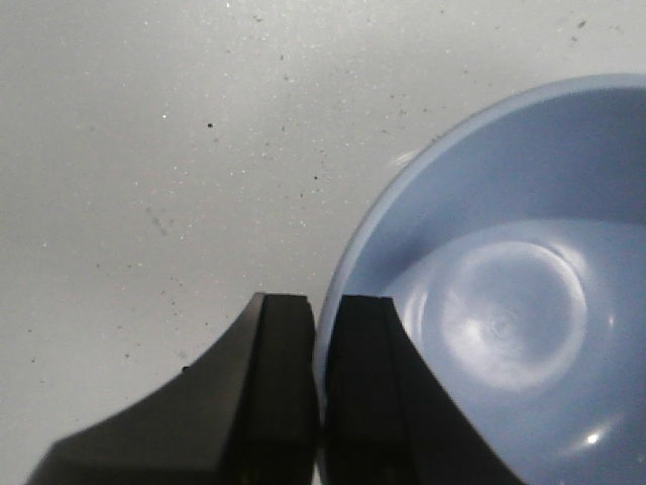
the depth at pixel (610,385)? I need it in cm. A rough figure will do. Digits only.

16

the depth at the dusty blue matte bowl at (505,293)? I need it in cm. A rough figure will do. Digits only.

17

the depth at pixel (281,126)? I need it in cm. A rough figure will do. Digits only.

17

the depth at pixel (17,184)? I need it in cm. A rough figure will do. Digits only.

17

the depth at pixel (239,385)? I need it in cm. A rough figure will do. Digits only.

8

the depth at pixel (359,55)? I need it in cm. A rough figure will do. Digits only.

16

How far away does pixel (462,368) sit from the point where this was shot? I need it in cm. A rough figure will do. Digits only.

17

